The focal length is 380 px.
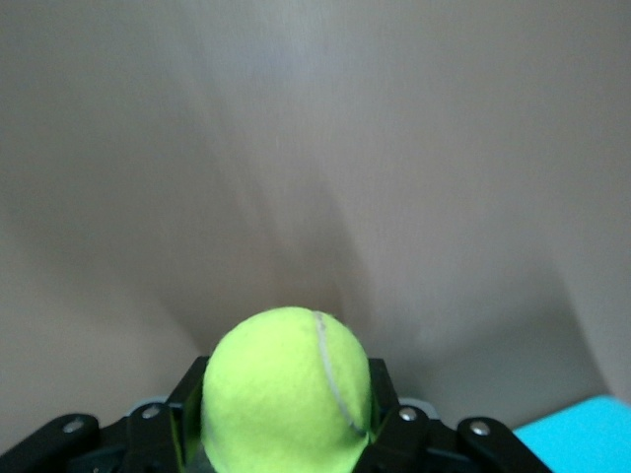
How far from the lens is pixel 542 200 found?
0.559ft

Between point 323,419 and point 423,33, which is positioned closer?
point 323,419

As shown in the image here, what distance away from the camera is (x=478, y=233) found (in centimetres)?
17.2

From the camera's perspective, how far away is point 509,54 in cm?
16.4

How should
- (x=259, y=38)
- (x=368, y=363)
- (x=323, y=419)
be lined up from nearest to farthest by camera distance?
(x=323, y=419), (x=368, y=363), (x=259, y=38)

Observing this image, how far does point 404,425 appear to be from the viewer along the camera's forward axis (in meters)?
0.108

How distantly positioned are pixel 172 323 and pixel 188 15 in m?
0.136

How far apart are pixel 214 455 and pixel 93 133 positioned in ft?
0.459

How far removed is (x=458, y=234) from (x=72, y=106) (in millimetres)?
179

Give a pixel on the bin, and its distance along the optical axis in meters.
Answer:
(582, 439), 0.176 meters

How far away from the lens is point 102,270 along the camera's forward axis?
17.2cm

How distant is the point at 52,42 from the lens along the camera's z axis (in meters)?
0.162

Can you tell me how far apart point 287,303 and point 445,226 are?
79 mm

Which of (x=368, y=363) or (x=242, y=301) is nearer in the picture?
(x=368, y=363)

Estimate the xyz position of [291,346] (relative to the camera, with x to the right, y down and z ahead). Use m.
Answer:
(-0.009, 0.035, 0.124)

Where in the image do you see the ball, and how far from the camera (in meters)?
(286, 389), 0.117 meters

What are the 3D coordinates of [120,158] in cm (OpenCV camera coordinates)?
(-8.7, -3.5, 16.7)

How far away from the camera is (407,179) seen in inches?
6.65

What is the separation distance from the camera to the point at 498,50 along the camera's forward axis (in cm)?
16.4
